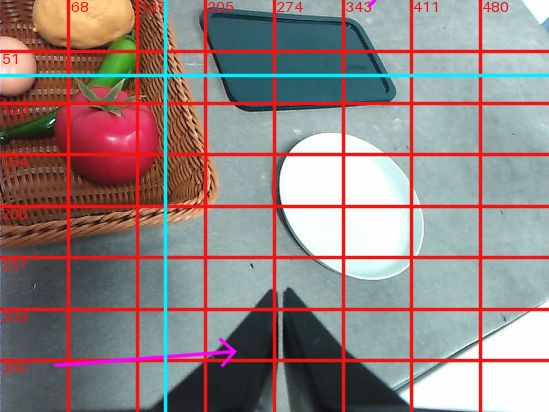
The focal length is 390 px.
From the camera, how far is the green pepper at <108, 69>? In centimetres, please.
37.3
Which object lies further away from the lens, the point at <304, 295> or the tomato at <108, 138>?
point at <304, 295>
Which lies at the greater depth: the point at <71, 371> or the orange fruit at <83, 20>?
orange fruit at <83, 20>
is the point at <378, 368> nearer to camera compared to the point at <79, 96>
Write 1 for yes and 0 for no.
0
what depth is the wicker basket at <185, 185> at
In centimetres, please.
35.3
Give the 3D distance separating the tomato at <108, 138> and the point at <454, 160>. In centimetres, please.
48.1
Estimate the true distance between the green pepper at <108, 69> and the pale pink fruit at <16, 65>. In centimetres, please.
7.4
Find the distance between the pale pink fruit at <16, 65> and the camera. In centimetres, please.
33.5
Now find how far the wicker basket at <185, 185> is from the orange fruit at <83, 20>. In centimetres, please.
18.2
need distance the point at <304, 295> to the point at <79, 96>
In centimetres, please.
26.8
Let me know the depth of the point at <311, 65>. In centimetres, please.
55.1
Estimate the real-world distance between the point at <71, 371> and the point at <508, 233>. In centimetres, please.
54.9
